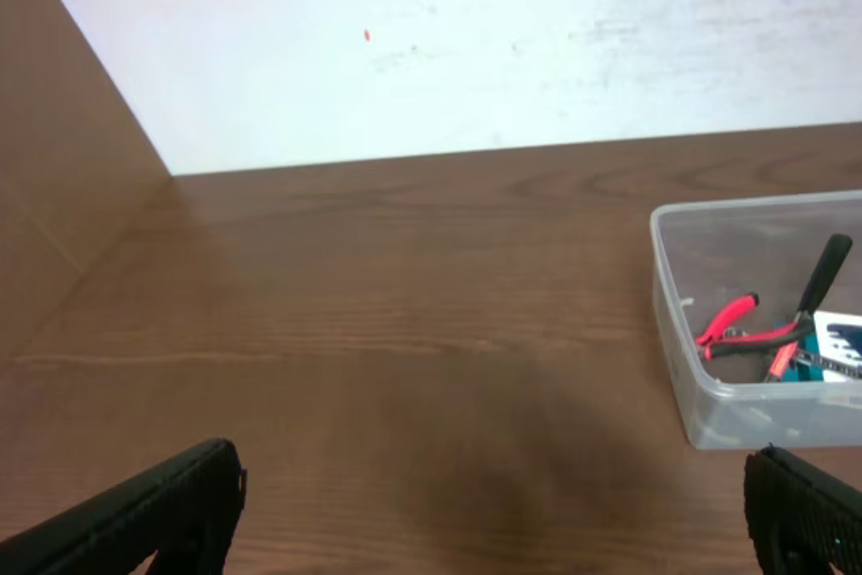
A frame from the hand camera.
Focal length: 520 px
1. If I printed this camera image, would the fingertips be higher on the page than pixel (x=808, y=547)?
yes
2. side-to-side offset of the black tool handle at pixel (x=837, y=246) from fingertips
28.0 centimetres to the right
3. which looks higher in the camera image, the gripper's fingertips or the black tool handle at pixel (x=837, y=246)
the black tool handle at pixel (x=837, y=246)
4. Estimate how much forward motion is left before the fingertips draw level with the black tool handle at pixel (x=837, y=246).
about 32.4 centimetres
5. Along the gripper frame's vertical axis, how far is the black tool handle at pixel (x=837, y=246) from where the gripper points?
8.3 centimetres down
